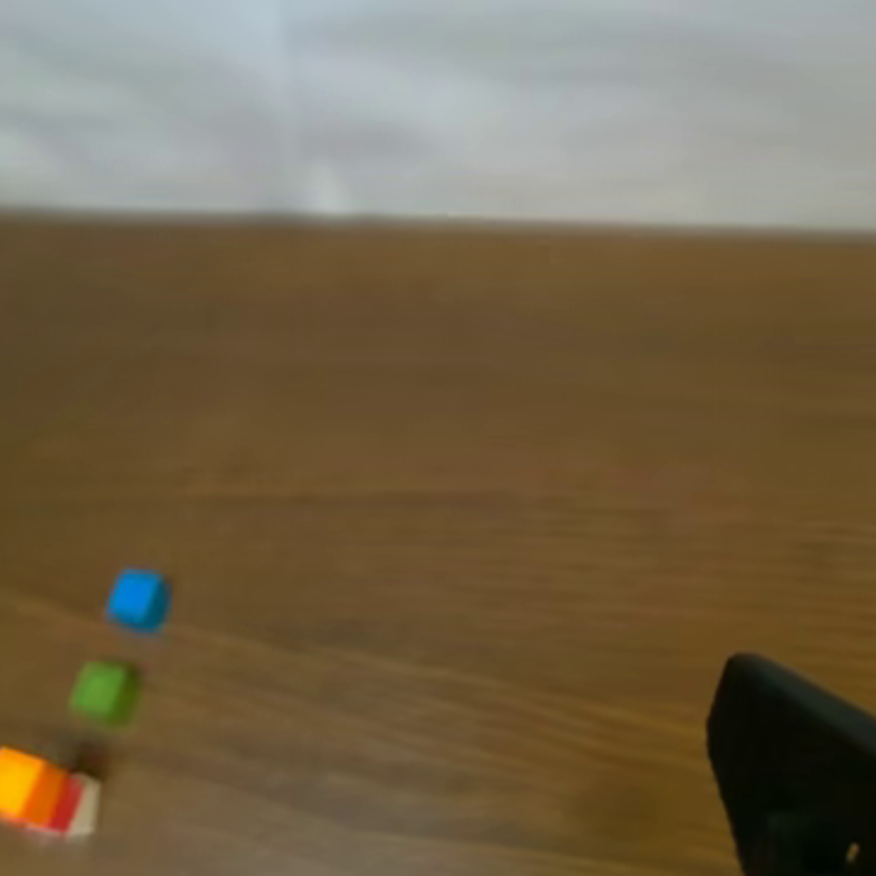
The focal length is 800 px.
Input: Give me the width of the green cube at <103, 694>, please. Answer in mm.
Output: About 35 millimetres
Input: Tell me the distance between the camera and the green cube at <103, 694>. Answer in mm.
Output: About 450 millimetres
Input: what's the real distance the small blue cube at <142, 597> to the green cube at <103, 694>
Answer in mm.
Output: About 62 millimetres
